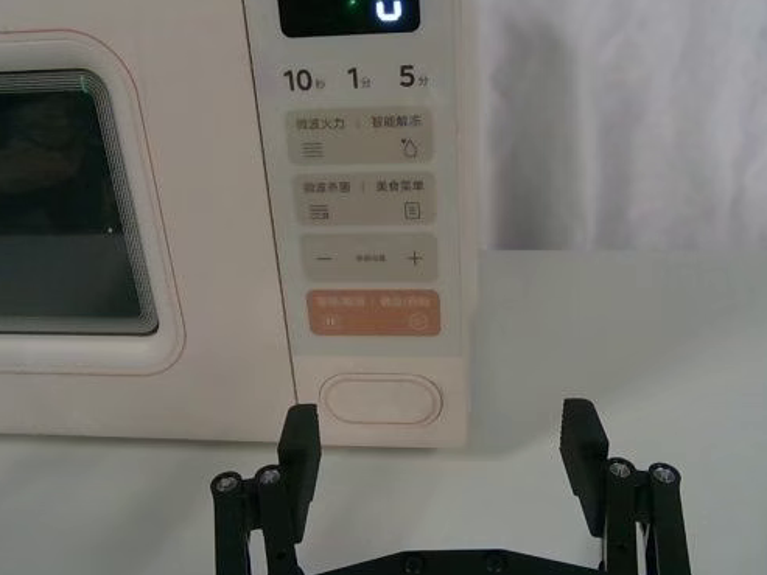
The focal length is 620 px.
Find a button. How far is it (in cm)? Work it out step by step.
Position in the image: (378, 397)
Edges: (321, 399), (441, 399)
Span in the image = 441 - 321 = 120 px
True span: about 5.7 cm
Depth = focal length * true span / span in the image = 620 * 5.7 / 120 = 29.4 cm
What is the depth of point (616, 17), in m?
0.537
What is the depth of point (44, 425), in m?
0.318
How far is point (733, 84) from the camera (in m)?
0.550
